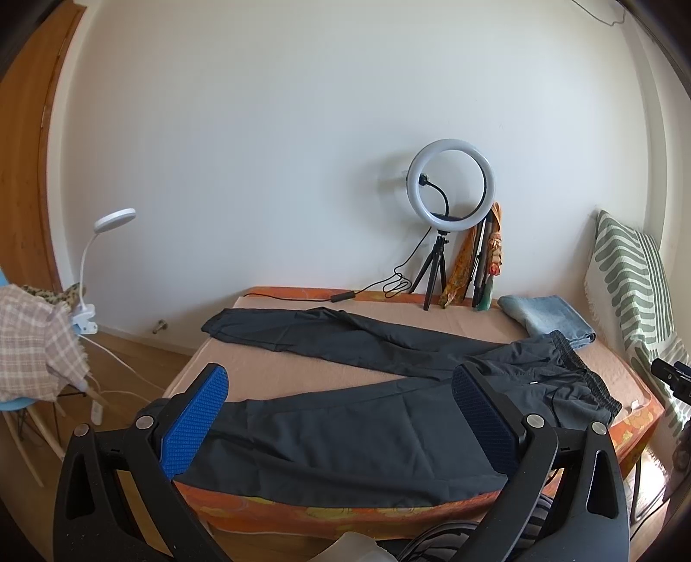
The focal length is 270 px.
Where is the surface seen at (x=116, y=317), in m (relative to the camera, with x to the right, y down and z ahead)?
(-1.138, 0.155, 0.994)

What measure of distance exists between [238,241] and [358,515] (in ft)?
2.58

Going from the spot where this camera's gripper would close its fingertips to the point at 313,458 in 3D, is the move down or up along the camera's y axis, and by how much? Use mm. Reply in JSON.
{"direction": "down", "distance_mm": 195}

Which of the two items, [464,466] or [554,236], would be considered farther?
[554,236]

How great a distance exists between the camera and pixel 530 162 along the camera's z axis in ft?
2.02

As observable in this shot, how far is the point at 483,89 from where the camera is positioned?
1.776 feet

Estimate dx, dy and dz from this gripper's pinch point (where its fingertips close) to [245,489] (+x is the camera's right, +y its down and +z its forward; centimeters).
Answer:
(-11.8, 21.9, 11.6)

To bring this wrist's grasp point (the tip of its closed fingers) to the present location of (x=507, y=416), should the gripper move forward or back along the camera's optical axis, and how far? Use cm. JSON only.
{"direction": "back", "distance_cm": 6.4}

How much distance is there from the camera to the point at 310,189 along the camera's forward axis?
723 millimetres

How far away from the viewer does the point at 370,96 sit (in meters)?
0.60

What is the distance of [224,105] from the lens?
0.62 metres

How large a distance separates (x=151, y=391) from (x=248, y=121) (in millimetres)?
1009

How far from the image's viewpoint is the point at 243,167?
703mm

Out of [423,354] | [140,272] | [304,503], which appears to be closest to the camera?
[304,503]

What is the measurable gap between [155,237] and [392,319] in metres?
0.88

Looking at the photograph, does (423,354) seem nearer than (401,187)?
Yes

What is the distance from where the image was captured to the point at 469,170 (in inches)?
25.76

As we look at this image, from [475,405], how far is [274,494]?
295 mm

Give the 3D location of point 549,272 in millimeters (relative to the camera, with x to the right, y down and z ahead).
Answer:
(771, -55, 753)

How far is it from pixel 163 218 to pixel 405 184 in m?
0.83

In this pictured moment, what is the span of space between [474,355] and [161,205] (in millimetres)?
1046

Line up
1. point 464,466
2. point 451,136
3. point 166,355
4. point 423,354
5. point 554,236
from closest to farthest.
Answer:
point 464,466 → point 423,354 → point 451,136 → point 554,236 → point 166,355

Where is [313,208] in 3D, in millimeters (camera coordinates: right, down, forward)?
(-75, -227, 744)

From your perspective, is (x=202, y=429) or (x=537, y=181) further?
(x=537, y=181)

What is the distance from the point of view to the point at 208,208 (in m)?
0.76

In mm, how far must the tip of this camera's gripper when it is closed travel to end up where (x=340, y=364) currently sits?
393

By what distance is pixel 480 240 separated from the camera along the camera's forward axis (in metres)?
0.71
